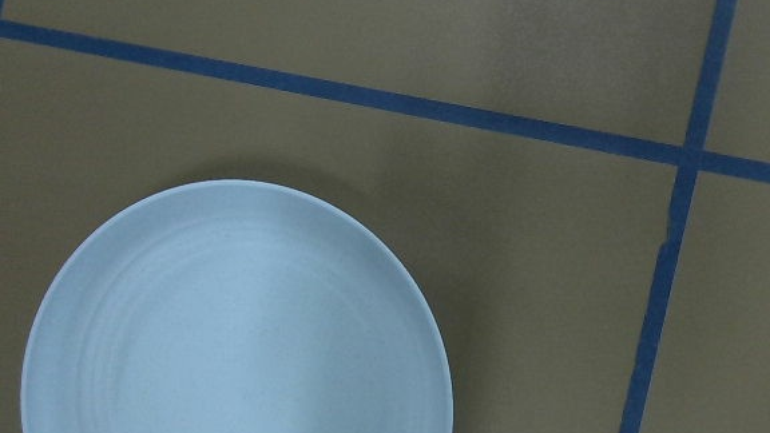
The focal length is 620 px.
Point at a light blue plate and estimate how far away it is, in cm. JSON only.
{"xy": [235, 390], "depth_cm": 33.3}
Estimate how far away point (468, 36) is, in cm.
32.4
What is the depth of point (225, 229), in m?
0.33
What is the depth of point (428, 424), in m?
0.31
